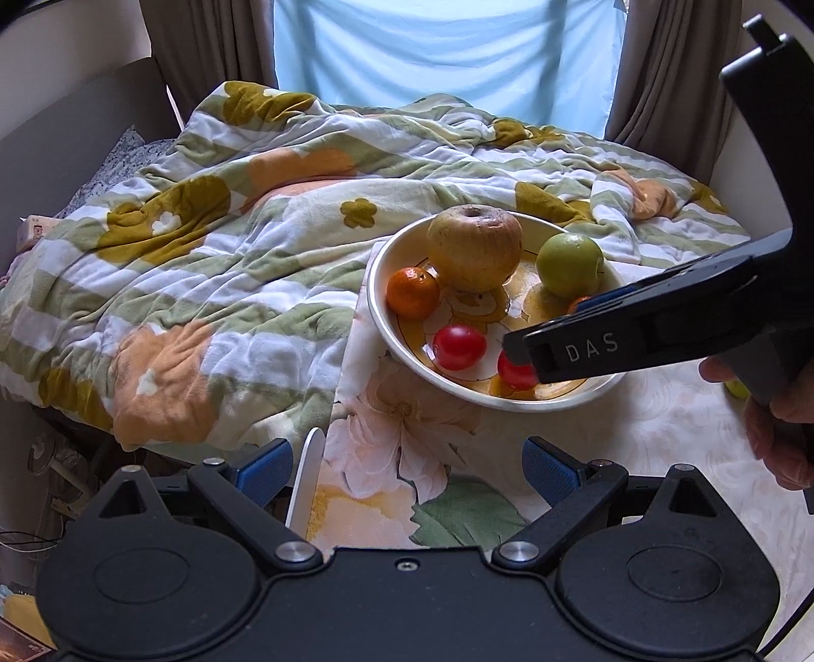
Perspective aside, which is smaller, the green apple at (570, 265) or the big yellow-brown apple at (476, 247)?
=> The green apple
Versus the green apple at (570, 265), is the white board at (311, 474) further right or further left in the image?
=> Left
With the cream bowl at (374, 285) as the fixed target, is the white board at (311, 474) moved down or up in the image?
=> Up
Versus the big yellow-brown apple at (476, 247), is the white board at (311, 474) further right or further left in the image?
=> Left
